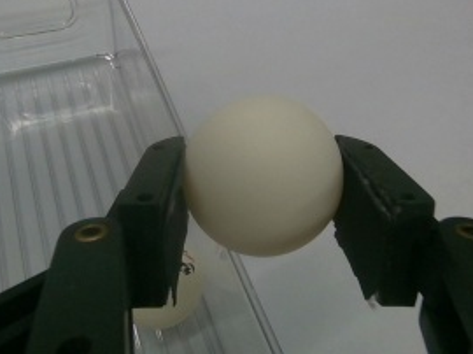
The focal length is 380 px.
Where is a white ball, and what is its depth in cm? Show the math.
Pixel: (158, 318)
Edge pixels: (148, 327), (201, 267)
Size in the image = sqrt((201 - 148)**2 + (327 - 267)**2) = 80 px
Physical size ~ 3.7 cm
Depth = focal length * physical size / size in the image = 380 * 3.7 / 80 = 17.6 cm
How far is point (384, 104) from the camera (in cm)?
27.8
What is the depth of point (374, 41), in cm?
31.7
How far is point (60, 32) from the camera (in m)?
0.247
